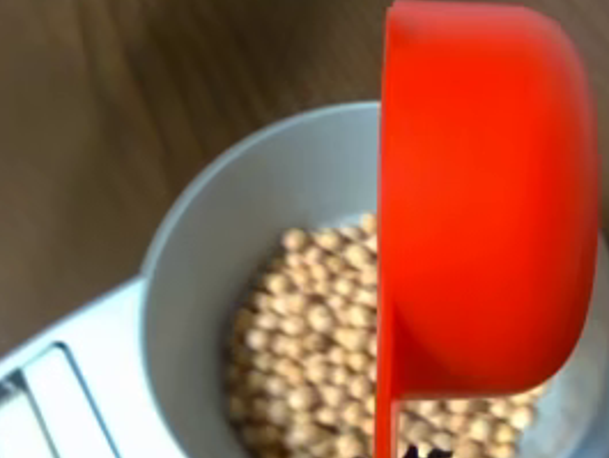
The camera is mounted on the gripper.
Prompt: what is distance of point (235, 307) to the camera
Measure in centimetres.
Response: 22.7 centimetres

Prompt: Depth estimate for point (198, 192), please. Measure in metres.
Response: 0.210 metres

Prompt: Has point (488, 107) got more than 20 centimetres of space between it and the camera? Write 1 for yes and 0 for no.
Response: 0

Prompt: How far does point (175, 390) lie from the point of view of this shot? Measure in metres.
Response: 0.192 metres

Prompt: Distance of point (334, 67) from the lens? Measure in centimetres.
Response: 33.8 centimetres

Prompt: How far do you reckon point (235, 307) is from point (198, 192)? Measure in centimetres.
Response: 3.9 centimetres

